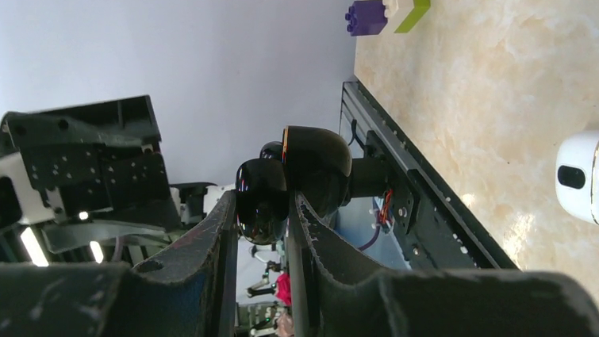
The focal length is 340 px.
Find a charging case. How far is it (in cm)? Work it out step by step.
Pixel: (585, 152)
Endpoints: (583, 132), (583, 220)
Apparent span = 220 - 132 = 88 px
Physical span ≈ 5.1 cm
Depth = focal length · physical span / apparent span = 340 · 5.1 / 88 = 19.7 cm
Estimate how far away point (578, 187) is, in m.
0.195
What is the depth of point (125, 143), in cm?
23.8
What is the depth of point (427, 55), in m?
0.405
